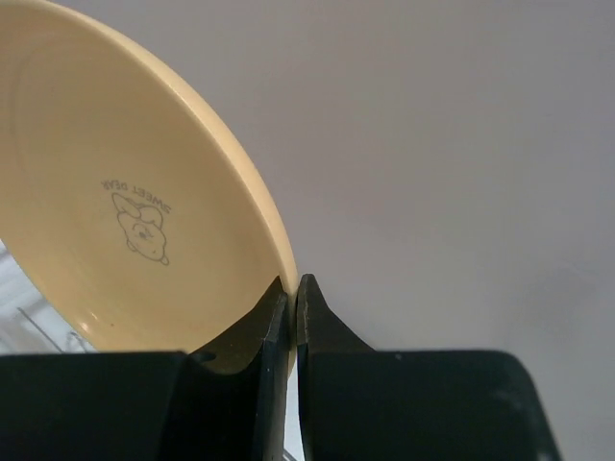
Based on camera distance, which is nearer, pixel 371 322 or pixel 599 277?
pixel 599 277

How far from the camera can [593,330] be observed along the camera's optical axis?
0.356 meters

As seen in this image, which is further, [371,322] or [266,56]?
[371,322]

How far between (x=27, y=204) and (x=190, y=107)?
148 mm

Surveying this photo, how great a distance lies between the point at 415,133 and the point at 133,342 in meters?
0.243

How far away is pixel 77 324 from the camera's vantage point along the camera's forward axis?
21.4 cm

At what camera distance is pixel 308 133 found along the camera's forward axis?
34.0cm

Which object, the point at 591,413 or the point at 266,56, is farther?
the point at 591,413

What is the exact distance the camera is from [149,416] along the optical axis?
3.0 centimetres

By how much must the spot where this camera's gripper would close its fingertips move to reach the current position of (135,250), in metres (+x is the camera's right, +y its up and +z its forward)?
(-0.083, 0.011, 0.043)

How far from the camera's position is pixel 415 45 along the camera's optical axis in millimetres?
253

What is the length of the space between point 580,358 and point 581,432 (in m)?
0.167

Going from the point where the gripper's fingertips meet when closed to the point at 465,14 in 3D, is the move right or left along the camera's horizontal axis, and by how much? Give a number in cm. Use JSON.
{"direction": "right", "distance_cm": 10.0}

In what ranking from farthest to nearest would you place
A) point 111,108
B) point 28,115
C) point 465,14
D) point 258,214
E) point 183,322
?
point 465,14, point 183,322, point 28,115, point 111,108, point 258,214

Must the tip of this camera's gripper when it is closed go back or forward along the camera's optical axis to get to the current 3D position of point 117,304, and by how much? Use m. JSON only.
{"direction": "forward", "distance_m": 0.065}

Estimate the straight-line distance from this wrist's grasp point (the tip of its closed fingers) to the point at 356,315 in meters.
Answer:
0.389

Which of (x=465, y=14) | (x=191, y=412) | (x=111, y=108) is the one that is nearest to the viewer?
(x=191, y=412)

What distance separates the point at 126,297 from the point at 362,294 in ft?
1.047

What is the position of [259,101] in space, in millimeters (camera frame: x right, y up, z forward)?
(-44, 118, 339)

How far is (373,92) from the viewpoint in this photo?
287 millimetres

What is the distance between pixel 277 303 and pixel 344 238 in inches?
12.37

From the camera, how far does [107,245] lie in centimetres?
20.1

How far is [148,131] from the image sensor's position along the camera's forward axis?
143 mm

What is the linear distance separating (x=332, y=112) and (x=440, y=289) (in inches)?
8.75

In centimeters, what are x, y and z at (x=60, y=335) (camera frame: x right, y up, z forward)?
(-28.0, -11.5, 42.2)

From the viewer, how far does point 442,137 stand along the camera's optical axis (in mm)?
290

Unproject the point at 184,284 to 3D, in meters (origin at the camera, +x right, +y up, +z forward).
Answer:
(-0.062, -0.025, 0.187)
